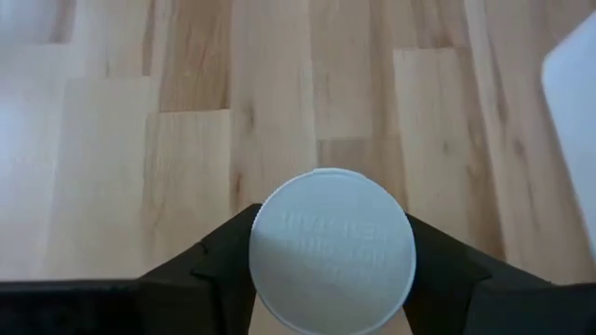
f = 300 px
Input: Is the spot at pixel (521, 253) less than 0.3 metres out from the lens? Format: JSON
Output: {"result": true}
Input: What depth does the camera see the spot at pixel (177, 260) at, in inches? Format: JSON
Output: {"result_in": 2.6}
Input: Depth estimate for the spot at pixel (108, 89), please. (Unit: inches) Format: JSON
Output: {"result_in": 6.4}
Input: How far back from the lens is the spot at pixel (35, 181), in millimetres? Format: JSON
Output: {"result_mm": 152}
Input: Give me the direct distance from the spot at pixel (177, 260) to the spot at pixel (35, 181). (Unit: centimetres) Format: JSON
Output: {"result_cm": 13.9}
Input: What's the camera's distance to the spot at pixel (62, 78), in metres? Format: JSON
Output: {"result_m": 0.165}
